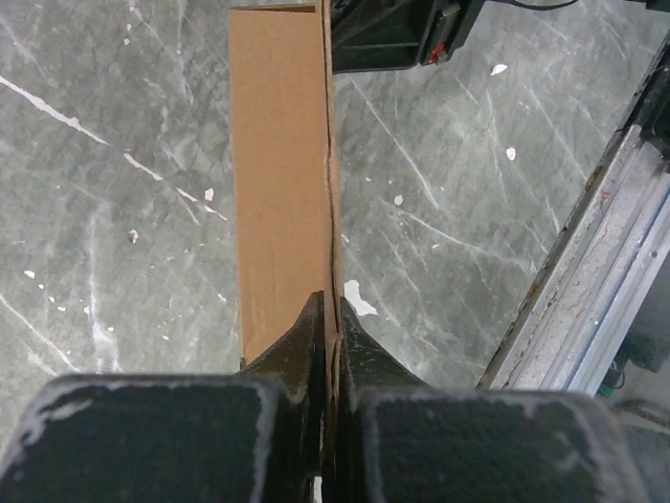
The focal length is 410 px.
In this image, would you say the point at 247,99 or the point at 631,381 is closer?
the point at 247,99

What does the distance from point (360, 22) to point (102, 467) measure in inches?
9.69

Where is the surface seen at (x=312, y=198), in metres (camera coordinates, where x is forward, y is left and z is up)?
(0.206, 0.011, 0.028)

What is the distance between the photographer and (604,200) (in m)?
0.354

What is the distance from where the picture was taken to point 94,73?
282 mm

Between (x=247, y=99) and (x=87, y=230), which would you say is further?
(x=87, y=230)

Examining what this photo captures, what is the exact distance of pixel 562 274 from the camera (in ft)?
1.128

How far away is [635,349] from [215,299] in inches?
14.17

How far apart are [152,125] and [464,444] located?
0.310 meters

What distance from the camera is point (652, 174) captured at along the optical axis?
36.3 cm

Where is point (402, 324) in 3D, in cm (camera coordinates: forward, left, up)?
(31.7, -5.3, -5.4)

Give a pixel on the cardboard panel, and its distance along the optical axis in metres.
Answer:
(277, 178), 0.208 metres

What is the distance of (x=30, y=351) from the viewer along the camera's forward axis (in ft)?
0.887

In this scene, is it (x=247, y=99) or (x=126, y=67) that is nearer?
(x=247, y=99)

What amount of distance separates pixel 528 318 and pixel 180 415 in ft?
1.152

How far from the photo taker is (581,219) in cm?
34.9

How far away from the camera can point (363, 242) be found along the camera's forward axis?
313 mm

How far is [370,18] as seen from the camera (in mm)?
224
